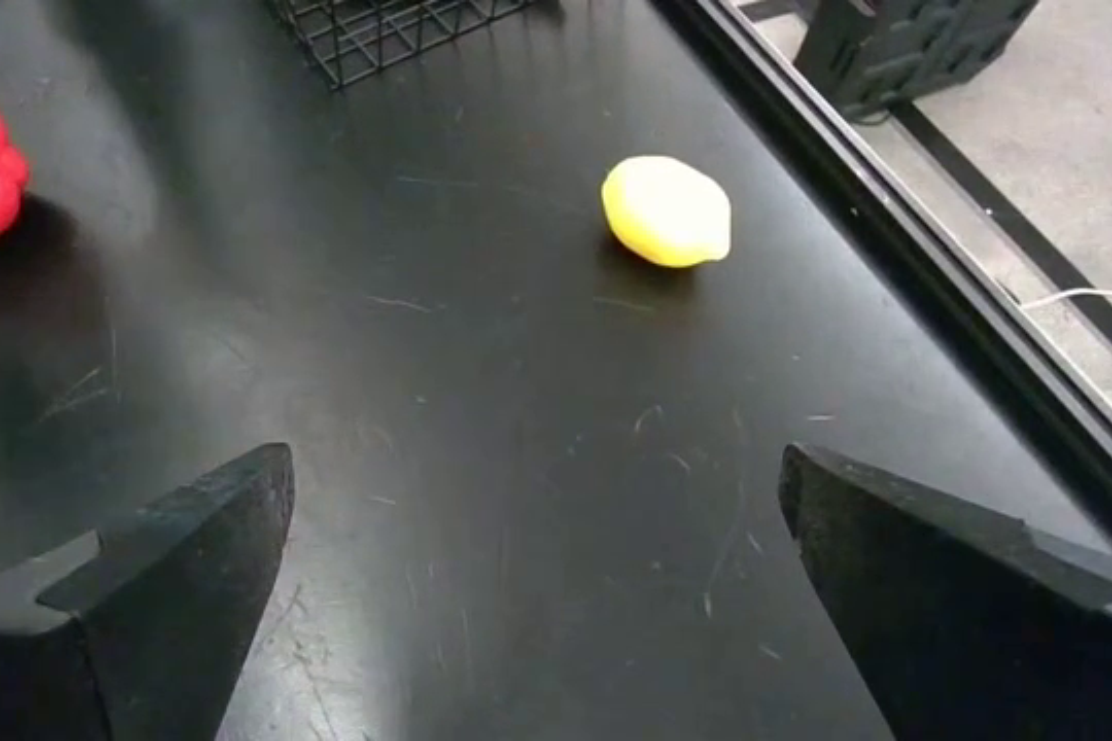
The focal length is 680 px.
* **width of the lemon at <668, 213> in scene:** 6.1 cm
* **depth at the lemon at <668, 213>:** 32.7 cm
